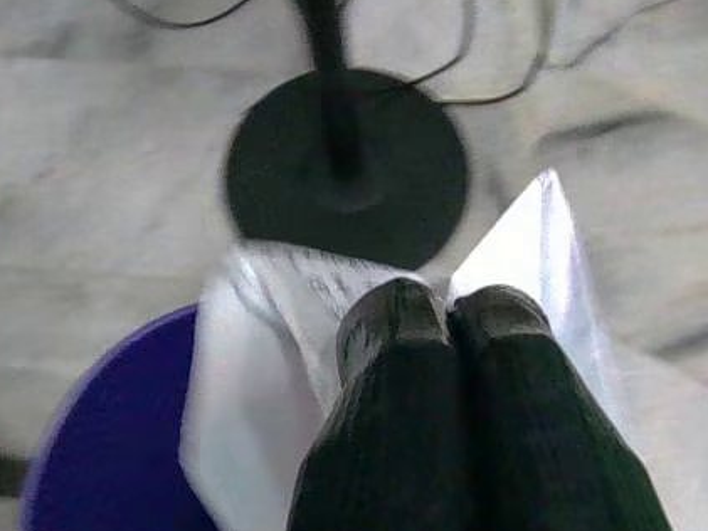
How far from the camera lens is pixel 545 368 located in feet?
0.224

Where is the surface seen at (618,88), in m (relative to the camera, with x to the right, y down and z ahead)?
(0.320, -0.214, 0.816)

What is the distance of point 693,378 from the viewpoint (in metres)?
0.691

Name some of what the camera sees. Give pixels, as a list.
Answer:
- crinkled white wrapper (249,380)

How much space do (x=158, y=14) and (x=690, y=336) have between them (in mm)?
753

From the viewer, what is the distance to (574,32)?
84.1 cm

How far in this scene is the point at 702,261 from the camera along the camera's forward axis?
74.8 cm

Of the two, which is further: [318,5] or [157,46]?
[157,46]

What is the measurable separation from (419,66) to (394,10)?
89 mm

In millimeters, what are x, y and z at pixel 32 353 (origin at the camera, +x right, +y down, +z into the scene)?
(-353, 98, 768)

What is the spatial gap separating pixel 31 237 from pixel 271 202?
287 mm

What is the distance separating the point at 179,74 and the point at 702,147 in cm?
64.2

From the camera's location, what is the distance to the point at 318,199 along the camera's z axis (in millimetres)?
776

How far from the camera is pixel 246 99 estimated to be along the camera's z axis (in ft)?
2.794

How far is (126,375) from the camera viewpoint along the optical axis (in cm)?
43.7

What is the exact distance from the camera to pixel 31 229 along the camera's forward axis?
2.681ft

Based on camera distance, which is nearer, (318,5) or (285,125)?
(318,5)
